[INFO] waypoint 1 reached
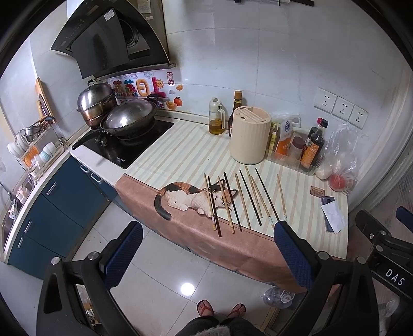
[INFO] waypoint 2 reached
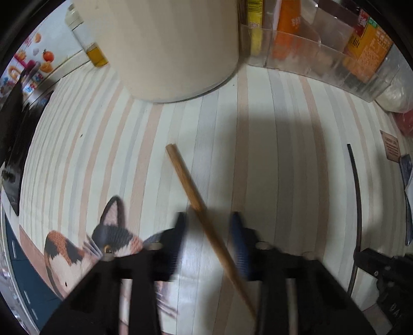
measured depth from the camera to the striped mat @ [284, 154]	15.2 cm
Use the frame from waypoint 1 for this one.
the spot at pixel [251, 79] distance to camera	56.4 cm
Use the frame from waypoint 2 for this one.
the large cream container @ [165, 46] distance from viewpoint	10.1 cm
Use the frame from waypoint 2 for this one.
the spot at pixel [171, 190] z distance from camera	15.7 cm
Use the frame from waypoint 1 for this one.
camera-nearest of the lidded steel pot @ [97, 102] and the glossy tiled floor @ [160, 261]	the lidded steel pot
